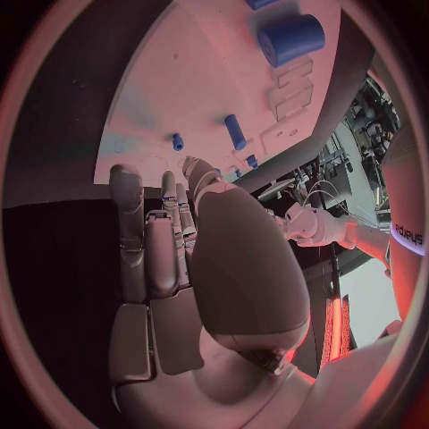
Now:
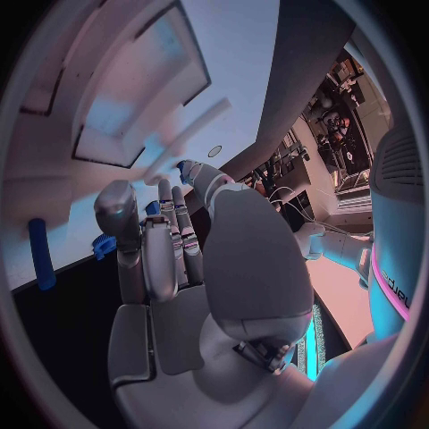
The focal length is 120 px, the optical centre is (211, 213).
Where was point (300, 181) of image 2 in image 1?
[342, 190]
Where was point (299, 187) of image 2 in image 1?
[341, 195]
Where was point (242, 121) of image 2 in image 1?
[308, 120]
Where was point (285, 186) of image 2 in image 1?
[326, 191]
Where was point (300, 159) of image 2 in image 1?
[343, 167]
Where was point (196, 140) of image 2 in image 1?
[290, 124]
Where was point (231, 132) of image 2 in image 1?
[302, 125]
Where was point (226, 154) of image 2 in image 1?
[295, 139]
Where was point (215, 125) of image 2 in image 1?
[299, 119]
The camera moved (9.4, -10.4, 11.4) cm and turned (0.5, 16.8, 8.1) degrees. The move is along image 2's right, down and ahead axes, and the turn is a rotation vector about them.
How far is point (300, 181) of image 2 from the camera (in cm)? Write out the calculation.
In image 1: (342, 190)
Lens distortion: too large to triangulate
Estimated depth ≈ 112.1 cm
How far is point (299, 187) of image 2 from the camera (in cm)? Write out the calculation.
In image 1: (341, 195)
Lens distortion: too large to triangulate
Estimated depth ≈ 113.9 cm
